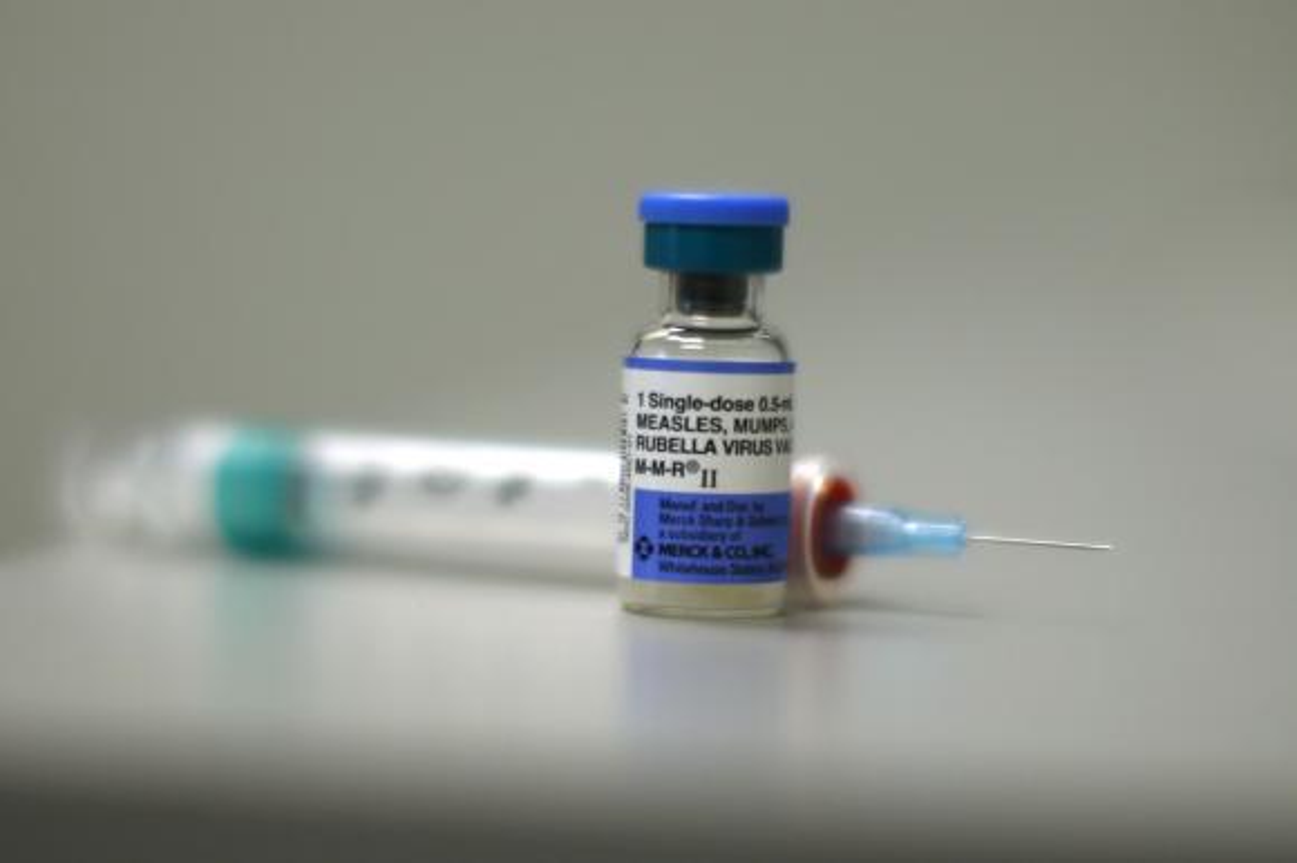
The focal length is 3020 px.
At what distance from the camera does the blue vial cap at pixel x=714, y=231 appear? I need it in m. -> 0.289 m
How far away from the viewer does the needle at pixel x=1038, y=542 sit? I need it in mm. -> 298 mm
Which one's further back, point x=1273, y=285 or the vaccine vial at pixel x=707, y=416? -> point x=1273, y=285
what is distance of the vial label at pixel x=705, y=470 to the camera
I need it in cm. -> 29.3 cm
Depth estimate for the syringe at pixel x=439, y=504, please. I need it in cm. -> 33.4 cm
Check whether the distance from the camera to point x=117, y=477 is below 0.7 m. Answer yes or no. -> yes
